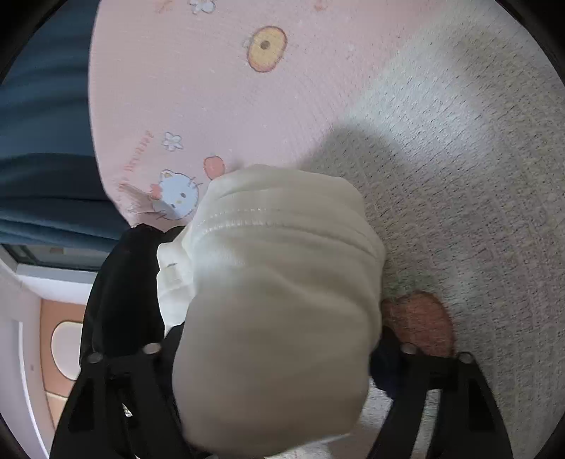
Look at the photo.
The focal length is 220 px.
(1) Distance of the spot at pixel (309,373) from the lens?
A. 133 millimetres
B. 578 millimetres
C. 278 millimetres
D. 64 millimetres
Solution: D
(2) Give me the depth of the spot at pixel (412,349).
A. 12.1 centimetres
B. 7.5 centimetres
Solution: B
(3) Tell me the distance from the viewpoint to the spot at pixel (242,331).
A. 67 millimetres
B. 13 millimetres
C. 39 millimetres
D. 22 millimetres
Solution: A
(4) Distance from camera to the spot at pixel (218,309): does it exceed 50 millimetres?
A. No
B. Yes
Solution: B
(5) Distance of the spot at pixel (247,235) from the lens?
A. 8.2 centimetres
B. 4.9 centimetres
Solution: A
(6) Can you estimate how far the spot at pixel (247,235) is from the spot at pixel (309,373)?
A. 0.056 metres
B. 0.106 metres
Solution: A
